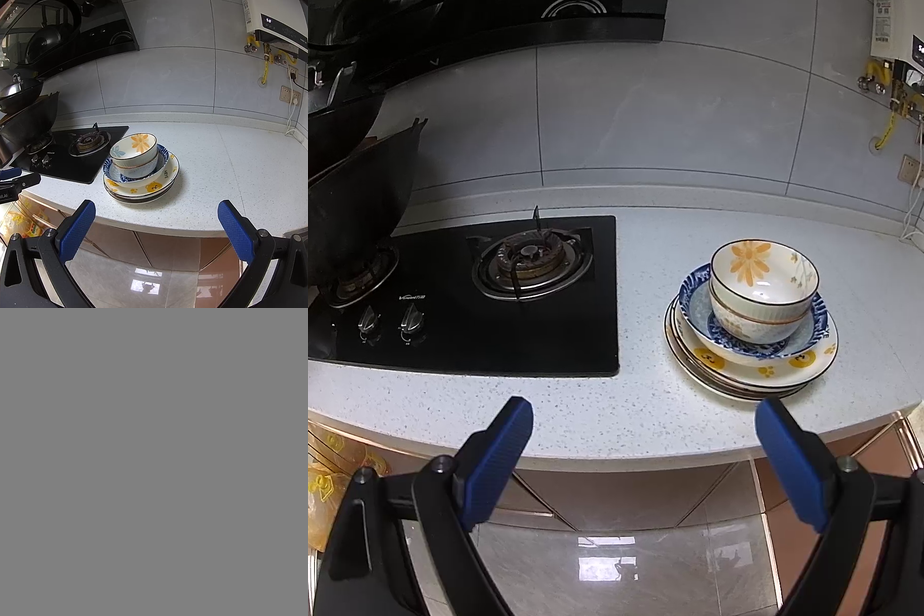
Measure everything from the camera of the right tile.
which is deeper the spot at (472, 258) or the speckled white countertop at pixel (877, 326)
the spot at (472, 258)
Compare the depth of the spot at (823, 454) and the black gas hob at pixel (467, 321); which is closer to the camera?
the spot at (823, 454)
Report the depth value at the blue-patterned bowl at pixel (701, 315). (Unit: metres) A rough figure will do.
roughly 0.34 metres
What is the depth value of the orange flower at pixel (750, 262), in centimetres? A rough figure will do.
roughly 33 centimetres
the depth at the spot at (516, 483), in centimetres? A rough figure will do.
roughly 37 centimetres
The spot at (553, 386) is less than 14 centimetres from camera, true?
no
